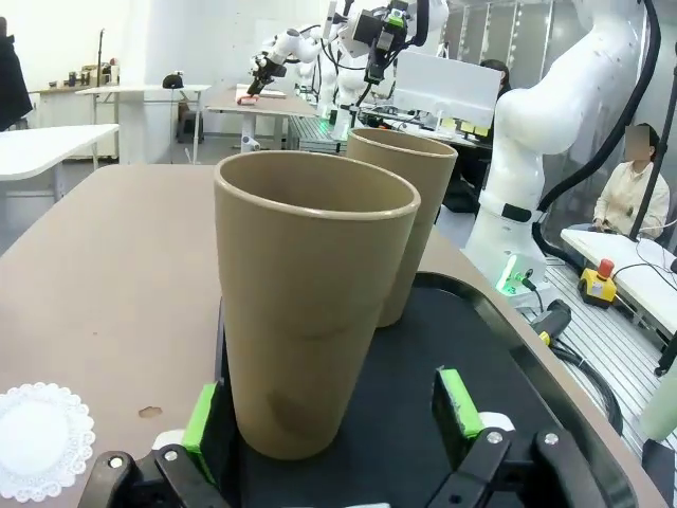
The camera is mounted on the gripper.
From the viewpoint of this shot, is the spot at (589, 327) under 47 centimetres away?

nope

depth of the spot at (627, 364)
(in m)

~0.547 metres

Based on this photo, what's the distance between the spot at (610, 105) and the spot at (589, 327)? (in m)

~2.828 metres

